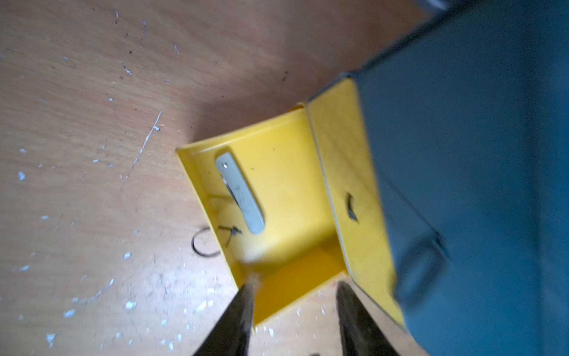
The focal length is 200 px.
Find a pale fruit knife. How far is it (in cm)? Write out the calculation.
Position in the image: (240, 192)
Endpoints: (221, 155), (262, 232)
Size in the image = sqrt((262 - 221)^2 + (232 - 155)^2) = 87 px
Physical size: about 10.5 cm
Depth = focal length * physical size / size in the image = 200 * 10.5 / 87 = 24.1 cm
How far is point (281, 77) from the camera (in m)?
0.25
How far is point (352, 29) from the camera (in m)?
0.28
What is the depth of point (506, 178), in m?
0.07
